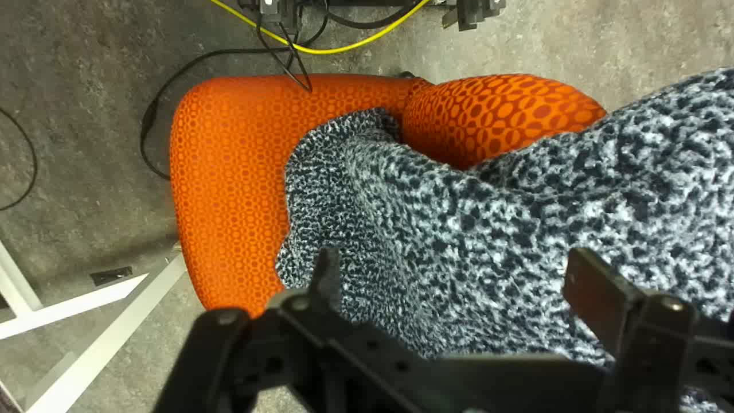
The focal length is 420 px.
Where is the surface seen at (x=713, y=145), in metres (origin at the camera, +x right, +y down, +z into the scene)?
(0.182, -0.033, 0.223)

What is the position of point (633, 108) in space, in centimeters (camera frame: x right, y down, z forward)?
(16.4, -6.1, 26.1)

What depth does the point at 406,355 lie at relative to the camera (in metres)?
0.088

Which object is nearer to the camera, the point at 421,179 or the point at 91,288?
the point at 421,179

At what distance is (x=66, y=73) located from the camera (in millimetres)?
1159

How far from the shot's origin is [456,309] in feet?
1.167

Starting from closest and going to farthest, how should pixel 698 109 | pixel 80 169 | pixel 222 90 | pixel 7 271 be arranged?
pixel 698 109 → pixel 222 90 → pixel 7 271 → pixel 80 169

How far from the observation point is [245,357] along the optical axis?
10.6cm

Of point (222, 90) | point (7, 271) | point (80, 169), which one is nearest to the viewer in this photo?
point (222, 90)

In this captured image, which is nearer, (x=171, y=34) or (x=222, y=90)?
(x=222, y=90)

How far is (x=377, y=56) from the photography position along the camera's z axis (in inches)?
47.70

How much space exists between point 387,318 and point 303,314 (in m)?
0.455

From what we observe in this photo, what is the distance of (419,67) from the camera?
1224 millimetres

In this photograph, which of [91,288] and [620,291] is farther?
[91,288]

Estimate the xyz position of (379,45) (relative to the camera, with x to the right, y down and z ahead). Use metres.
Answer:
(0.030, -0.463, 1.201)

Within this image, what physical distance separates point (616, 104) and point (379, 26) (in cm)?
74.9

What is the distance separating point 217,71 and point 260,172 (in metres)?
0.598

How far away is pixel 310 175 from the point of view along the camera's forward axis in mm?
665

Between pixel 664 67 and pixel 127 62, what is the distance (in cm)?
153.5

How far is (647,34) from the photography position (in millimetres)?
1211

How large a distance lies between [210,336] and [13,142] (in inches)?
58.92

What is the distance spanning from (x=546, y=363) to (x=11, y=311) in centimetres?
149.8

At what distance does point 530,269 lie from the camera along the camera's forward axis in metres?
0.252
